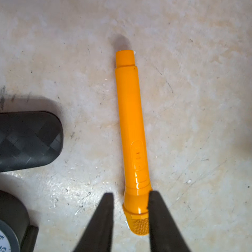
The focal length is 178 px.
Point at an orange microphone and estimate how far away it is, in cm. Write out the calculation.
Location: (130, 121)
Endpoints: (128, 50), (139, 235)
Size in the image = √((139 - 128)² + (235 - 50)²) = 185 px
Physical size ≈ 22.9 cm
Distance from the camera = focal length × physical size / size in the image = 178 × 22.9 / 185 = 22.0 cm
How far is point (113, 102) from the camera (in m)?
0.254
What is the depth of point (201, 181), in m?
0.310
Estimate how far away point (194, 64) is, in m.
0.288
